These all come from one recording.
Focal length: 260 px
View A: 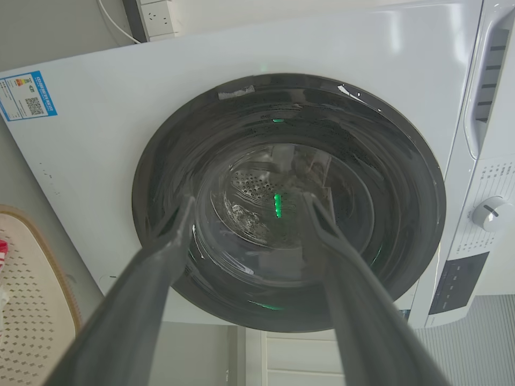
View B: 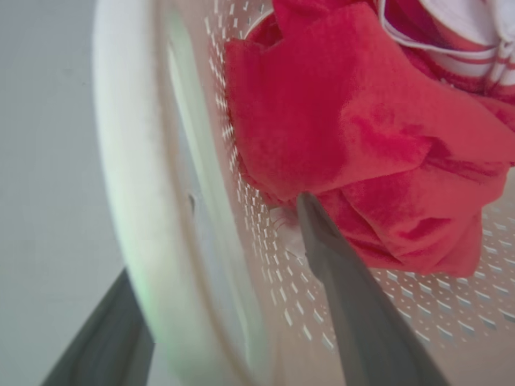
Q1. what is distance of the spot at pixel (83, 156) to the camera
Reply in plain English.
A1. The distance from the camera to the spot at pixel (83, 156) comes out to 22.4 cm.

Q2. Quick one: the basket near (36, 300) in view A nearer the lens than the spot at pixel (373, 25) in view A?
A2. Nope

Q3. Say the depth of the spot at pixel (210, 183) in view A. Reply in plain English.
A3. The camera is separated from the spot at pixel (210, 183) in view A by 44.6 cm.

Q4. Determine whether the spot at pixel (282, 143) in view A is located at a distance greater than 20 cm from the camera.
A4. Yep

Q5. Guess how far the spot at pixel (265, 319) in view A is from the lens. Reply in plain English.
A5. The z-distance from the camera to the spot at pixel (265, 319) in view A is 54.2 cm.

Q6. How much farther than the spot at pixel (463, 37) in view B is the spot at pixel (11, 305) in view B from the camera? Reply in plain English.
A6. Behind the spot at pixel (463, 37) in view B, at a greater camera distance, sits the spot at pixel (11, 305) in view B, by 13.5 cm.

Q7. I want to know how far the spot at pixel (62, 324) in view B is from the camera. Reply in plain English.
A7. The spot at pixel (62, 324) in view B has a depth from the camera of 26.6 cm.

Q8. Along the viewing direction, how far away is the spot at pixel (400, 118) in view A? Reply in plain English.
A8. As far as I can tell, the spot at pixel (400, 118) in view A is 33.5 cm from the camera.

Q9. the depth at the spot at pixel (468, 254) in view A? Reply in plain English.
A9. Along the camera's viewing axis, the spot at pixel (468, 254) in view A is 47.9 cm out.

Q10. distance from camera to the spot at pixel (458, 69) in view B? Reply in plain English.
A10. The range from the camera to the spot at pixel (458, 69) in view B is 14.0 cm.

